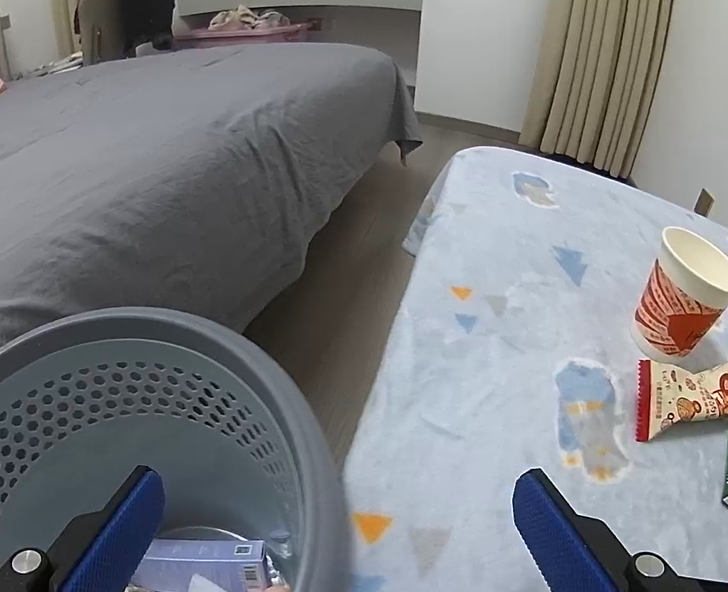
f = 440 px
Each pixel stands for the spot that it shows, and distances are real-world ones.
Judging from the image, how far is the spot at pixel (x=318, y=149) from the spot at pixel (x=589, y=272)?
approx. 52.6 centimetres
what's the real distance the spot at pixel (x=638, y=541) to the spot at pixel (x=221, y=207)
approx. 50.6 centimetres
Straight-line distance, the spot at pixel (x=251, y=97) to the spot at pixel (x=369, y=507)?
approx. 61.1 centimetres
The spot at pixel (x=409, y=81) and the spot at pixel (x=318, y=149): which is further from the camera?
the spot at pixel (x=409, y=81)
